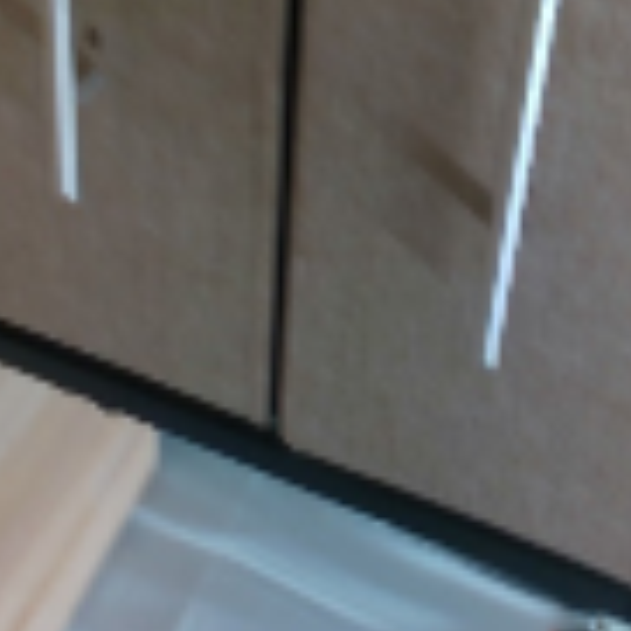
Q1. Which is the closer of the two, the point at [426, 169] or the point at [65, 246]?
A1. point at [426, 169]

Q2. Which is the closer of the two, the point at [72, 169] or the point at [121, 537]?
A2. point at [72, 169]

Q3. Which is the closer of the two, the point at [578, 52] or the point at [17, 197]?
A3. point at [578, 52]

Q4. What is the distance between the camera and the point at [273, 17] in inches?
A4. 15.2

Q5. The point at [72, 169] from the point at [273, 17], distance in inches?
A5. 4.8

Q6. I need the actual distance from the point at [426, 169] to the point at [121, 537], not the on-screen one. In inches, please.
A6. 25.1

